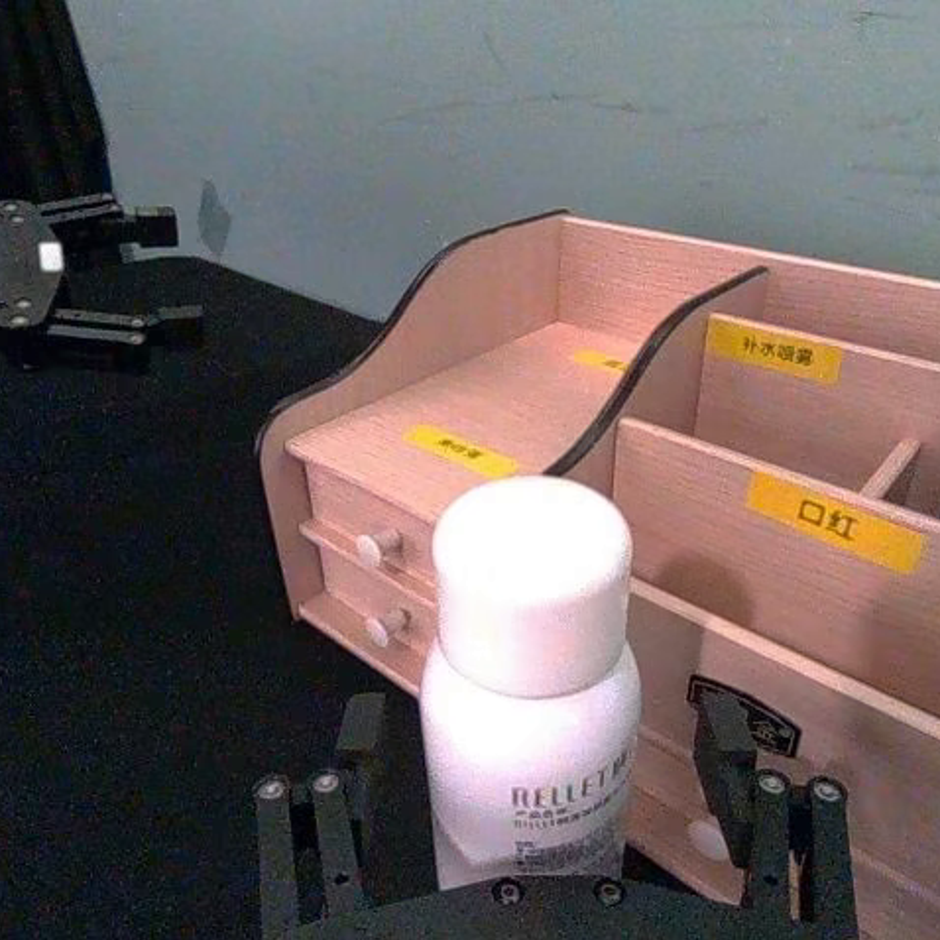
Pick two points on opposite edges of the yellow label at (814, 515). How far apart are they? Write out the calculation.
Physical span ≈ 4.9 cm
Opposite edges: (749, 489), (919, 557)
Span in pixels = sqrt((919 - 749)^2 + (557 - 489)^2) = 183 px
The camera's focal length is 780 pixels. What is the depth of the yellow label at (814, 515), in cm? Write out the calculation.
Distance from the camera = focal length * physical span / span in pixels = 780 * 4.9 / 183 = 20.9 cm
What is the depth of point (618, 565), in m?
0.129
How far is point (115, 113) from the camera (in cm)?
82.3
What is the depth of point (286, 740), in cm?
27.5
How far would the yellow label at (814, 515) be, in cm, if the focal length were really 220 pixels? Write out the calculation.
Distance from the camera = focal length * physical span / span in pixels = 220 * 4.9 / 183 = 5.9 cm
